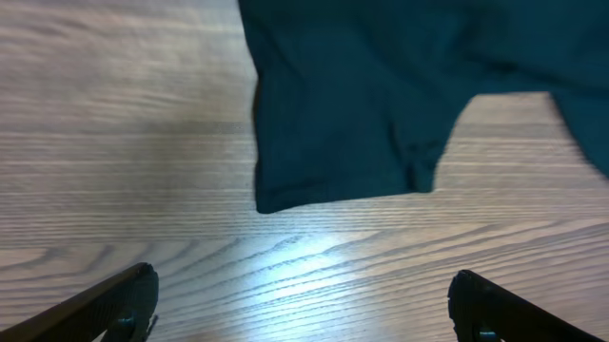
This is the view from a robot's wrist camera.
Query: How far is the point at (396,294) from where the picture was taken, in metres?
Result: It's 0.277 m away.
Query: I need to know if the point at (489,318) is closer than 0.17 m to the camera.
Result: Yes
